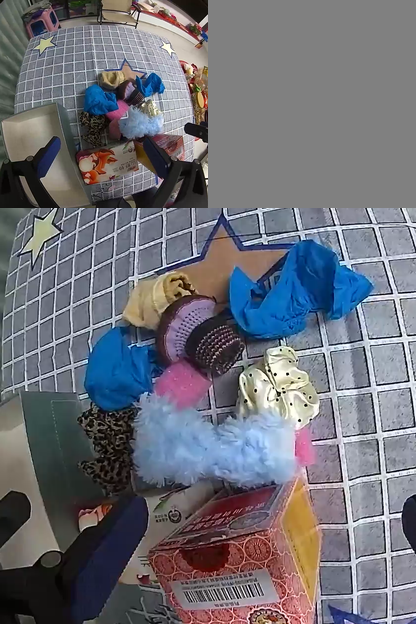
How far does the red carton @ (245, 569) lie from the point of view of this shot?
=> Somewhere near 5.6 in.
If I'm looking through this camera, how far away is the polka-dot scrunchie @ (280, 385)?
=> It's roughly 9.2 in from the lens.
How much extra depth does the point at (407, 377) have over the point at (131, 536)?
=> By about 5.1 in.
